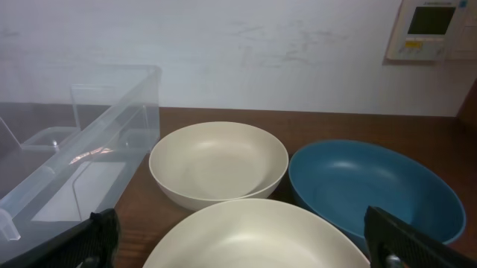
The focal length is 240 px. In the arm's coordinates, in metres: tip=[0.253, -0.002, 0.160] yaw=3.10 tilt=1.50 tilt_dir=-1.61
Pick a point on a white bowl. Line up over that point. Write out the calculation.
White bowl: pixel (219, 160)
Where the gripper would land: below the image
Gap right in the image: about -0.028 m
Gap up in the image: about 0.284 m
Image right, in the arm's axes = (cos(yaw), sin(yaw)) = (cos(3.10), sin(3.10)) = (-0.999, 0.042)
Image up, in the arm's axes = (-sin(yaw), cos(yaw)) = (-0.042, -0.999)
Move = gap right * image right + gap up * image up = -0.028 * (-0.999, 0.042) + 0.284 * (-0.042, -0.999) = (0.016, -0.285) m
Target = tip + move = (0.253, -0.002) + (0.016, -0.285) = (0.269, -0.287) m
Length of the move = sqrt(0.016^2 + (-0.285)^2) = 0.285 m
Lined up before moving (within 0.02 m)? 0.285 >= 0.02, so no
